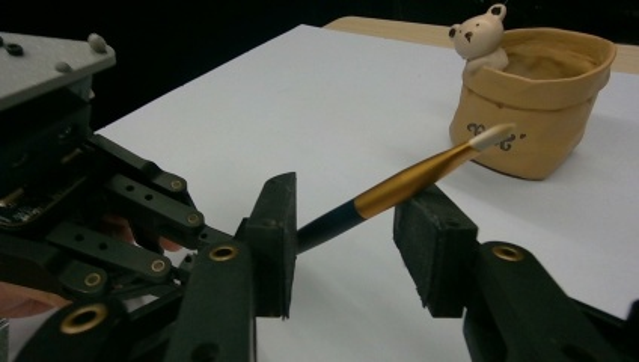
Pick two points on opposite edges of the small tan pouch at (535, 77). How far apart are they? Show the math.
True span ≈ 9.9 cm
Edge pixels: (494, 168), (558, 28)
Span in the image = √((558 - 494)² + (168 - 28)²) = 154 px
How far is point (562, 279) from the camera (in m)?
0.174
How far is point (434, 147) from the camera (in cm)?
27.5
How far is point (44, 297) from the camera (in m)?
0.138
